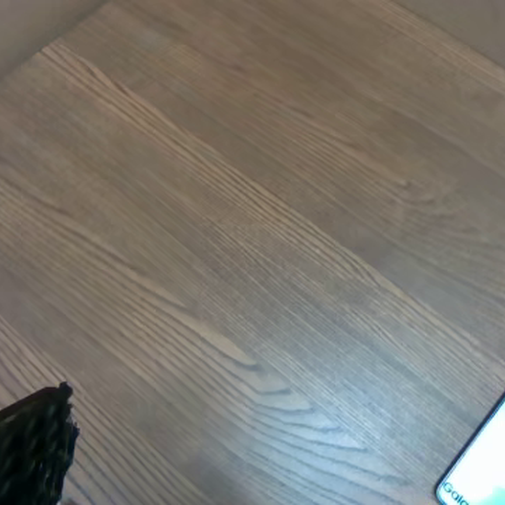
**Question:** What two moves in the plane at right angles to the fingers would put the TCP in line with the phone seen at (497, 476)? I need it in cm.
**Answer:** 20.1 cm to the right / 31.8 cm down.

